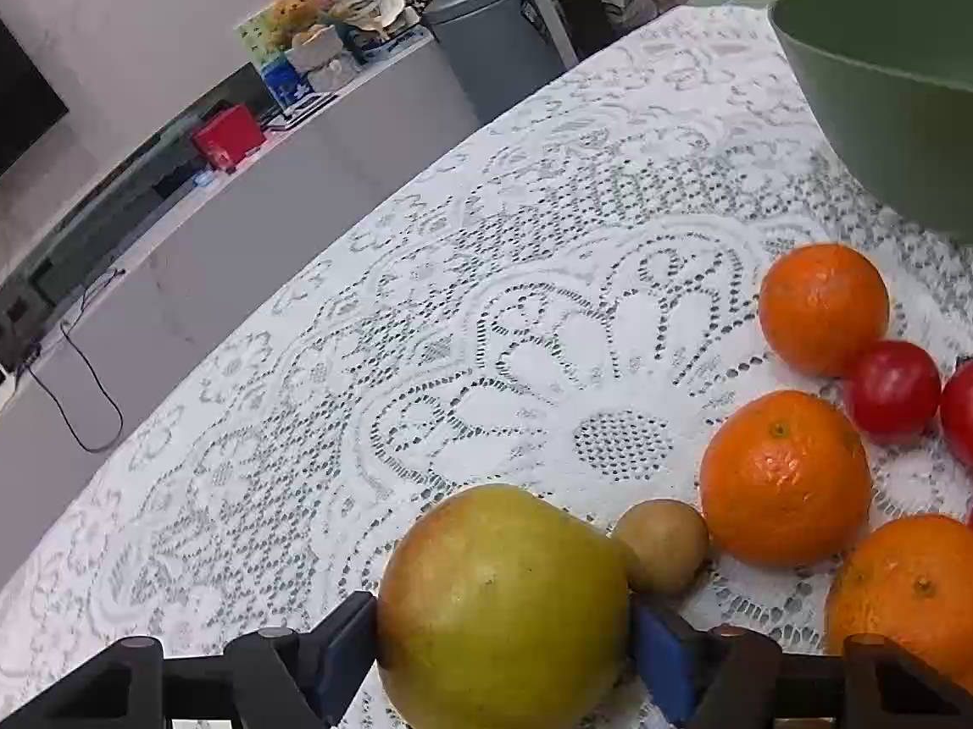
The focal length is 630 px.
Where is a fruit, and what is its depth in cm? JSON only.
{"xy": [502, 598], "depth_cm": 12.3}
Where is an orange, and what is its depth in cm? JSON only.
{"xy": [784, 479], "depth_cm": 13.7}
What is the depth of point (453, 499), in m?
0.144
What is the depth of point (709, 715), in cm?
7.6
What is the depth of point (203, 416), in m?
0.348
